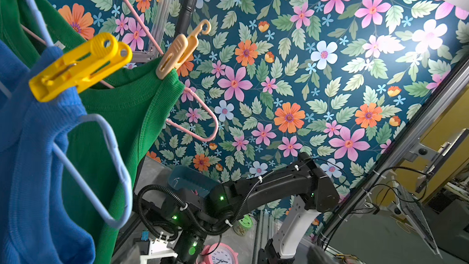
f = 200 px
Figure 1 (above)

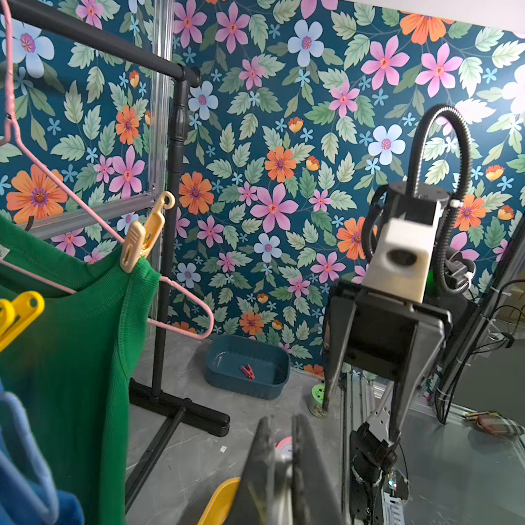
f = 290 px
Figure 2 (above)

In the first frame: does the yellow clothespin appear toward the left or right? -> left
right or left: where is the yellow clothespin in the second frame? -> left
